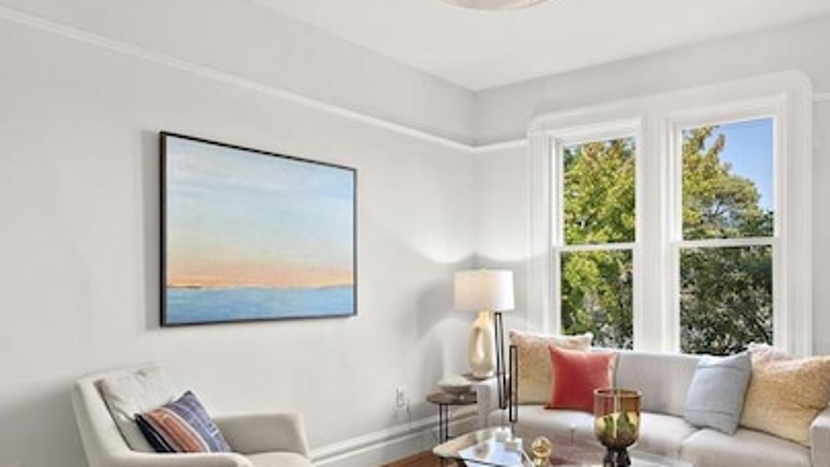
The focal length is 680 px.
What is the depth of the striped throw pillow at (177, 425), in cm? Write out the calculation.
Endpoints: (135, 416), (231, 452)
True span ≈ 40.7 cm
Span in the image = √((231 - 135)² + (452 - 416)²) = 103 px
Distance from the camera = focal length · true span / span in the image = 680 · 40.7 / 103 = 268.7 cm
